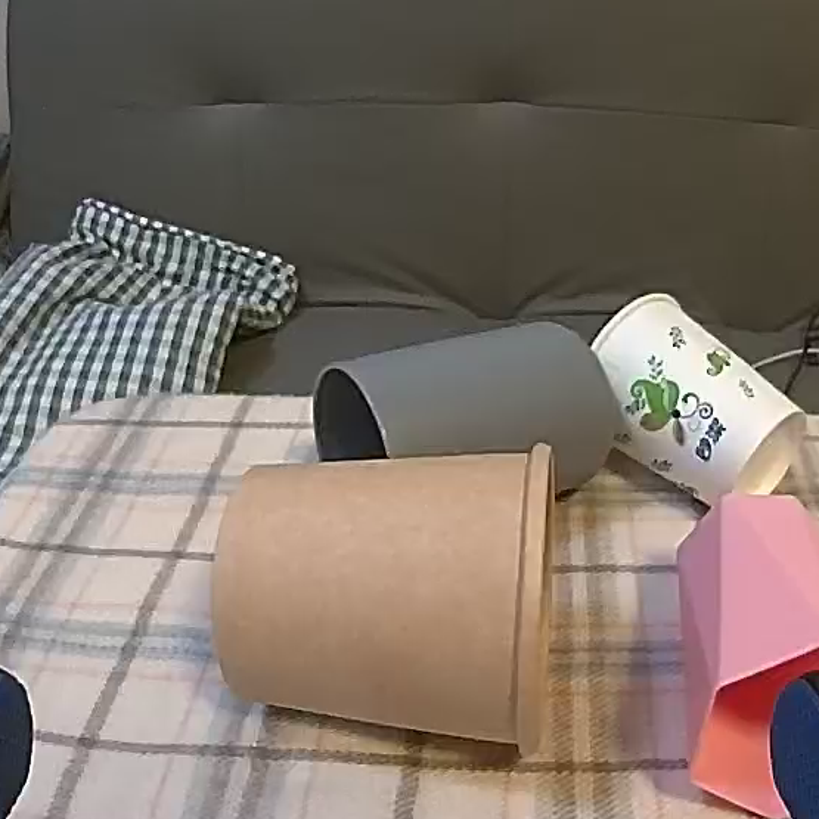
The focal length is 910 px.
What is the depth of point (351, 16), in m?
0.886
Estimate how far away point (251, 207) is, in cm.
96.2
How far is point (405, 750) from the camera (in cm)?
25.7
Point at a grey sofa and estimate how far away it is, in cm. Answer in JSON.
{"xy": [503, 145], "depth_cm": 91.8}
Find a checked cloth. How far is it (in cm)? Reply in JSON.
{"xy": [49, 381], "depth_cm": 74.8}
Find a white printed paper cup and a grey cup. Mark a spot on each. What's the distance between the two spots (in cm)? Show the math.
White printed paper cup: pixel (688, 410), depth ≈ 33.7 cm
Grey cup: pixel (467, 403), depth ≈ 31.4 cm
Offset across the image ≈ 8.8 cm
Depth offset = 33.7 − 31.4 = 2.3 cm
Straight-line distance = √(offset across the image² + depth offset²) = √(8.8² + 2.3²) = 9.1 cm
